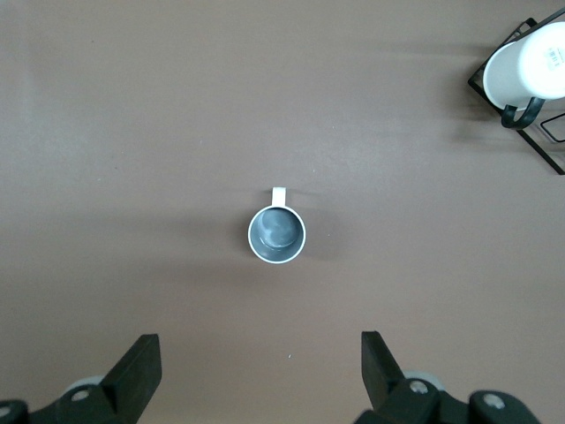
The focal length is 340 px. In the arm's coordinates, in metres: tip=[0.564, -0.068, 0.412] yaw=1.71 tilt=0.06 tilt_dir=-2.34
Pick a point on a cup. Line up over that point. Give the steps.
Cup: at (277, 230)
Where the gripper would land: (284, 231)
Error right in the picture ≈ -0.012 m
Error up in the picture ≈ 0.003 m
Picture right, in the arm's axes = (cos(yaw), sin(yaw)) = (cos(1.71), sin(1.71)) = (-0.139, 0.990)
Picture up, in the arm's axes = (-sin(yaw), cos(yaw)) = (-0.990, -0.139)
Move = error right · picture right + error up · picture up = -0.012 · (-0.139, 0.990) + 0.003 · (-0.990, -0.139) = (-0.001, -0.012) m
Goal = tip + move = (0.564, -0.068) + (-0.001, -0.012) = (0.563, -0.080) m
Length of the move = √((-0.001)² + (-0.012)²) = 0.012 m
Lined up already (within 0.02 m)? 0.012 < 0.02, so yes
